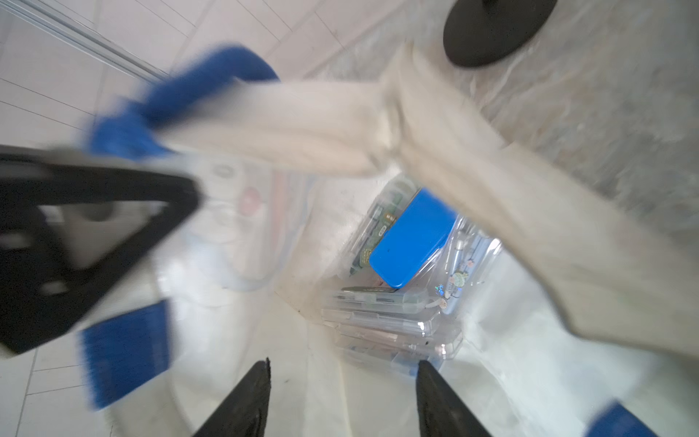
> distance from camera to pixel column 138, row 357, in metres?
0.134 metres
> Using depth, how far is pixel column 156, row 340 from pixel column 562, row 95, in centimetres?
38.7 centimetres
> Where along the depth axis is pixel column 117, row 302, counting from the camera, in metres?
0.128 metres
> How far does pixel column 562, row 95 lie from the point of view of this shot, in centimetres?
24.3 centimetres
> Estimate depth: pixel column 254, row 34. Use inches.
19.9 inches
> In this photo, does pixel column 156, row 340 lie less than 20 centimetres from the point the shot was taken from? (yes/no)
yes
